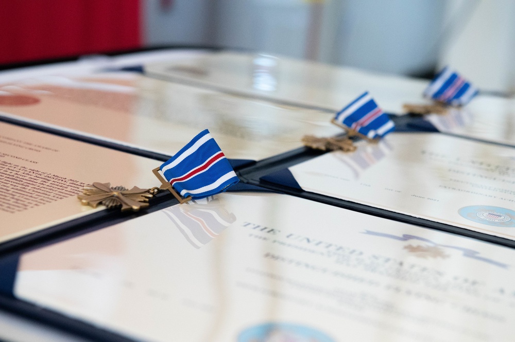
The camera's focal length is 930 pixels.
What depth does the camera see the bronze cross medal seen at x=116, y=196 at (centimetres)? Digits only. 44.7
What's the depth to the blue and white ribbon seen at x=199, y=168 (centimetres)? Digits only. 47.4
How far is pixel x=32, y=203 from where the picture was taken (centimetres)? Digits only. 43.9
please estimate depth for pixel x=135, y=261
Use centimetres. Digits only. 39.0
